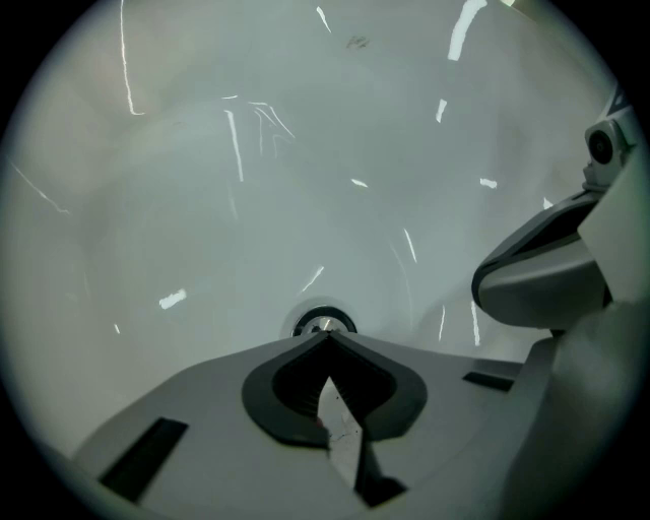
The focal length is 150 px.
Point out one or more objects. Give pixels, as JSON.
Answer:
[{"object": "drain stopper", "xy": [323, 326]}]

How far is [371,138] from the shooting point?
206mm

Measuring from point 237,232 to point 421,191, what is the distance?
0.245m

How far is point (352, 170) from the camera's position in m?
0.222

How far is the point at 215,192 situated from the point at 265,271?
0.415 feet

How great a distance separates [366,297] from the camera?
16.6cm

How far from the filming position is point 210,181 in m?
0.165

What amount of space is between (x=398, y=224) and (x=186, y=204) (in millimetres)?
277

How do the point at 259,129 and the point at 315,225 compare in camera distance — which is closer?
the point at 315,225

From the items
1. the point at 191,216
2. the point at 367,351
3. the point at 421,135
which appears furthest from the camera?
the point at 421,135

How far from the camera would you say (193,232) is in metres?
0.134

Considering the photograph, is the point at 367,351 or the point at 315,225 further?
the point at 315,225

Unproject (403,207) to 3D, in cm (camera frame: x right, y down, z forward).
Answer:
(11.2, -7.3, 20.2)

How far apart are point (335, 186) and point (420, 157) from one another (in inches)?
5.35

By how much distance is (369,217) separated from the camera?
0.203 metres

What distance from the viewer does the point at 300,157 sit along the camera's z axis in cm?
22.4

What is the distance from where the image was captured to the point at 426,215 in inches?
7.39

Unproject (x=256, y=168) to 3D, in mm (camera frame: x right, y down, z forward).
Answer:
(-103, -134, 197)
